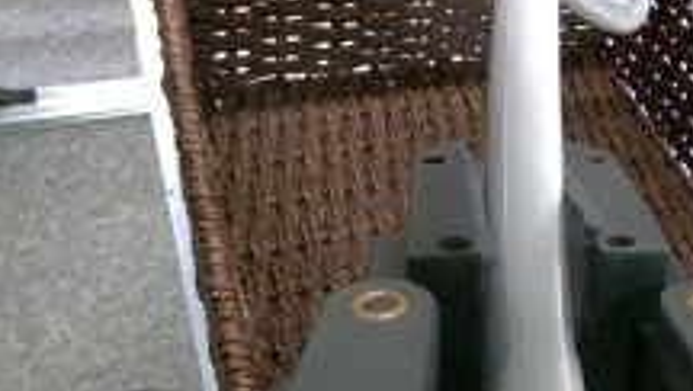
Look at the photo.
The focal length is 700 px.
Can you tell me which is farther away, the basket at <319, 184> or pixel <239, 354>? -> basket at <319, 184>
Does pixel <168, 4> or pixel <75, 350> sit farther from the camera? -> pixel <75, 350>
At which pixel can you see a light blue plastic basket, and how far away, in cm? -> Not in view
